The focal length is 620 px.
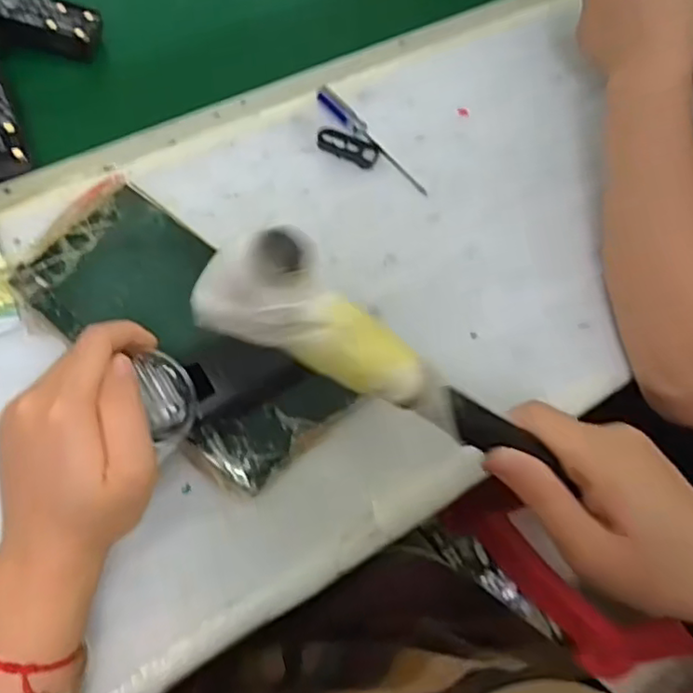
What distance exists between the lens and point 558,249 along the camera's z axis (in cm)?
48.0

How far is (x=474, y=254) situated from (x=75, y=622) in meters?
0.340

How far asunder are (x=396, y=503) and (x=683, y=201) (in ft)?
0.935

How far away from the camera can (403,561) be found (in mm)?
583

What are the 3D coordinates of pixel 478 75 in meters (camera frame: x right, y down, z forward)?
(0.110, -0.239, 0.541)

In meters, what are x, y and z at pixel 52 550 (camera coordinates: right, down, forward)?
(-0.131, 0.088, 0.272)

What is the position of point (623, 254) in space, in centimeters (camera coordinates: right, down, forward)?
(18.8, -7.1, 47.7)

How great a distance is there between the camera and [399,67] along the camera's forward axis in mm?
547

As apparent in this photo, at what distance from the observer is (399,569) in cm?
57.8

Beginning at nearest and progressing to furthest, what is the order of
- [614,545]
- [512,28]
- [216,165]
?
[614,545] < [216,165] < [512,28]

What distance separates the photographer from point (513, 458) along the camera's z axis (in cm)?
31.6

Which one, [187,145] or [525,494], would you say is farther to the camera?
[187,145]

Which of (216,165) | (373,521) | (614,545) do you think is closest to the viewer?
(614,545)

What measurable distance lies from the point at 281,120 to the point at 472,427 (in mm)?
302

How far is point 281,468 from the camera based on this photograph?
0.378m

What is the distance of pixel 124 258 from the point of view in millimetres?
391

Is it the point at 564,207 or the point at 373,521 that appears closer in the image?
the point at 373,521

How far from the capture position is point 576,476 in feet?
1.025

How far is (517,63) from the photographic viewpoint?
21.55 inches

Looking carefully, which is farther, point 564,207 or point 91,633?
point 564,207

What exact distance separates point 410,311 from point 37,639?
0.291 metres

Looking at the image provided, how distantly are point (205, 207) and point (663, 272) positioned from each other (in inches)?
12.36

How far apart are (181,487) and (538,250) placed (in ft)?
0.978
